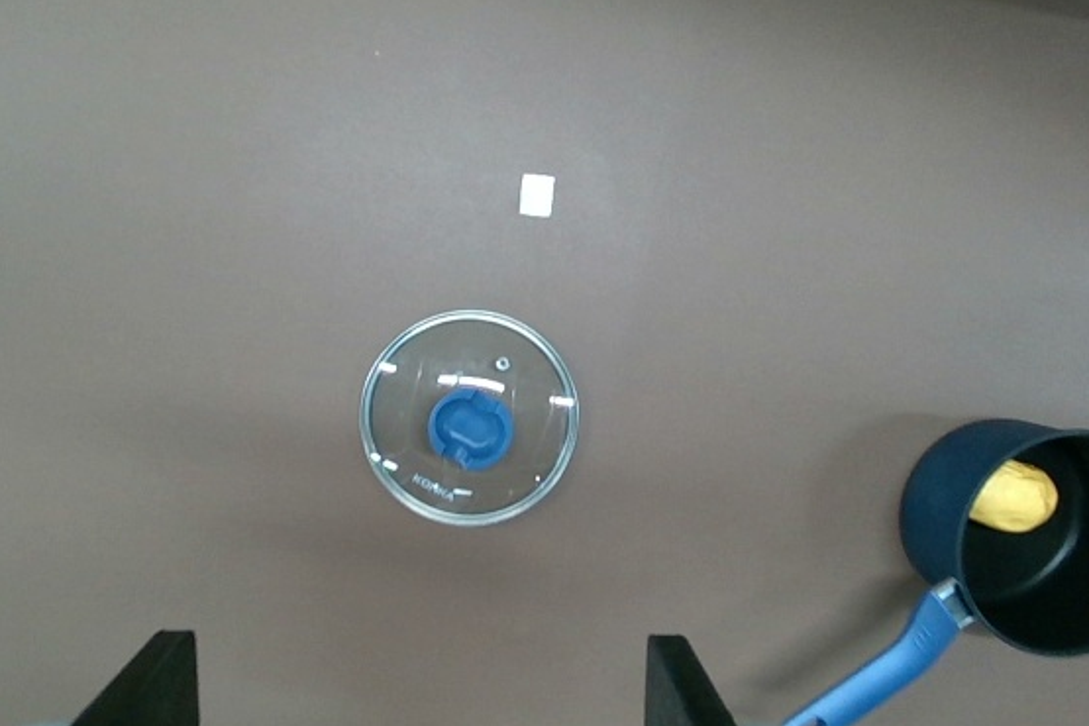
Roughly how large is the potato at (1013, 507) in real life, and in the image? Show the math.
Physical size ≈ 5.3 cm
Edges: (1005, 532), (1027, 466)
Apparent size = √((1027 - 1005)² + (532 - 466)²) = 70 px
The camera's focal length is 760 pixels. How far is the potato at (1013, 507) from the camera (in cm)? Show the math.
Distance from the camera = focal length × physical size / apparent size = 760 × 5.3 / 70 = 57.5 cm
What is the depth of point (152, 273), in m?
0.59
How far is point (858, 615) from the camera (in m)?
0.63
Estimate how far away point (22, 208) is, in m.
0.58
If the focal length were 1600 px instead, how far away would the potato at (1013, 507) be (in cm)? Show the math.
Distance from the camera = focal length × physical size / apparent size = 1600 × 5.3 / 70 = 121.1 cm
